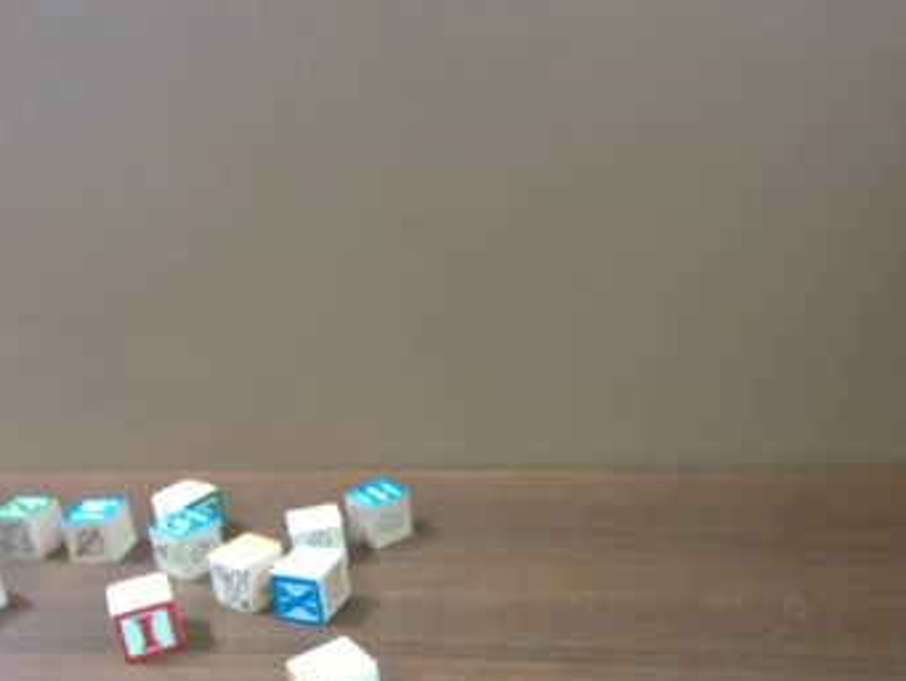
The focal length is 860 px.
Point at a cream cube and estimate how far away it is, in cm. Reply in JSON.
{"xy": [240, 565], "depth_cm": 46.6}
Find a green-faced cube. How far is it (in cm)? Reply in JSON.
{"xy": [27, 536], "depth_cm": 53.2}
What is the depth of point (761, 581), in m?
0.486
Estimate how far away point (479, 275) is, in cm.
59.2
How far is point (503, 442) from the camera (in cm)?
64.3
